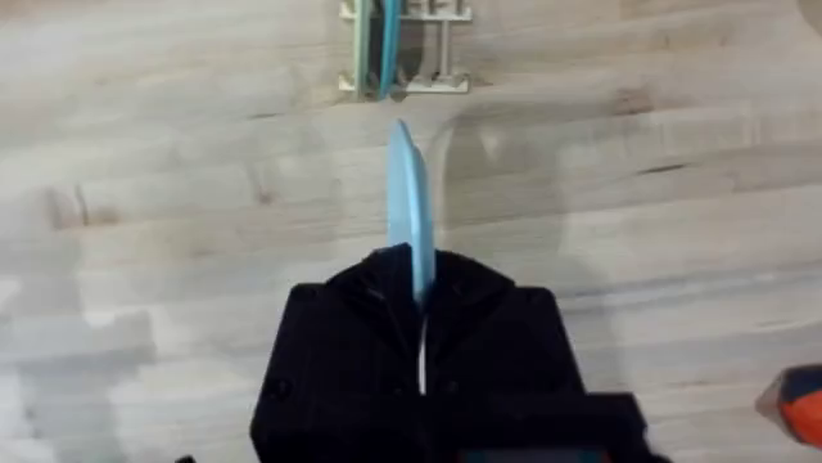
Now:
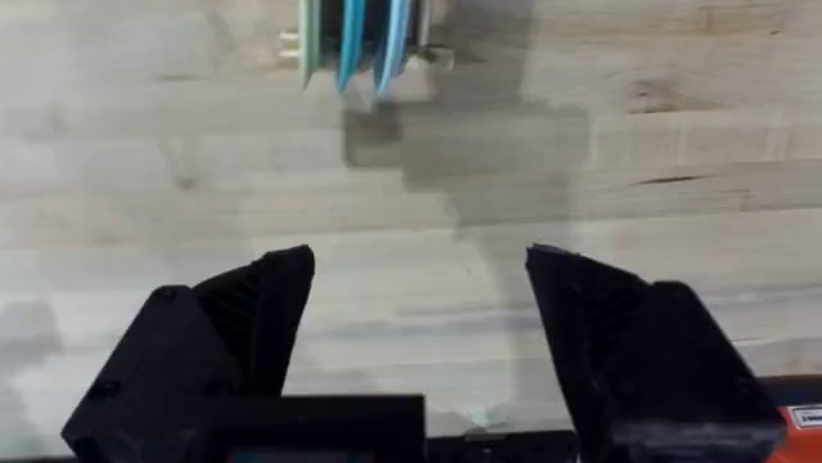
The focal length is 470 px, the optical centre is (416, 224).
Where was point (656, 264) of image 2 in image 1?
[666, 249]
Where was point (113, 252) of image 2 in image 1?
[203, 261]
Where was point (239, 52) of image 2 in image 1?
[309, 93]
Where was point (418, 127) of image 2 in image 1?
[445, 140]
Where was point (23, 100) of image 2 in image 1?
[153, 141]
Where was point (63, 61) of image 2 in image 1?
[185, 110]
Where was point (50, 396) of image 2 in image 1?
[136, 403]
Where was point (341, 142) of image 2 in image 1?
[384, 156]
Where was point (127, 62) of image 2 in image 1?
[229, 107]
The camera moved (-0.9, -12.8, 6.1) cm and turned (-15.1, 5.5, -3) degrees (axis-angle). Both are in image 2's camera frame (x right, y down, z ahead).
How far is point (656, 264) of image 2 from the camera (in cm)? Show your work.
Same point in image 1: (666, 249)
Lens distortion: small
With the camera's turn undone = (666, 249) rotated by (15.1, -5.5, 3) degrees = (616, 137)
Disparity in y = 137 - 264 = -127 px
Pixels from centre = 137 - 224 = -87 px
Depth = (focal length * move down - pixels from centre * move ahead) / disparity = (470 * (-12.8) - (-87) * 6.1) / (-127) = (-6016 - (-530.7)) / (-127) = -5485.3 / (-127) = 43.2 cm
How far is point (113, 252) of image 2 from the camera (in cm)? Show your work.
Same point in image 1: (203, 261)
Lens distortion: small
With the camera's turn undone = (203, 261) rotated by (15.1, -5.5, 3) degrees = (143, 121)
Disparity in y = 121 - 252 = -131 px
Pixels from centre = 121 - 224 = -103 px
Depth = (focal length * move down - pixels from centre * move ahead) / disparity = (470 * (-12.8) - (-103) * 6.1) / (-131) = (-6016 - (-628.3)) / (-131) = -5387.7 / (-131) = 41.1 cm
